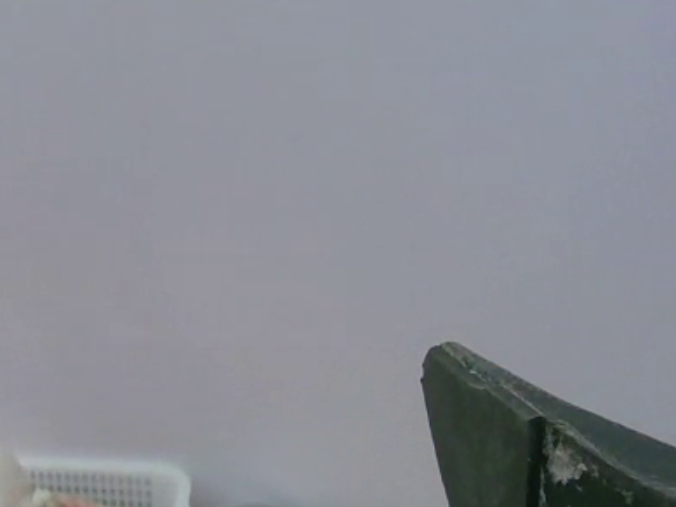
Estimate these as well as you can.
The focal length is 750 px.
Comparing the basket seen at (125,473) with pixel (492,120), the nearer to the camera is pixel (492,120).
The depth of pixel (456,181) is 68.3 cm.
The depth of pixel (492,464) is 12.0 cm.
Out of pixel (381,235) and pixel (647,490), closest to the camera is pixel (647,490).
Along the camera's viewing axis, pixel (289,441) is 80.0 cm out.
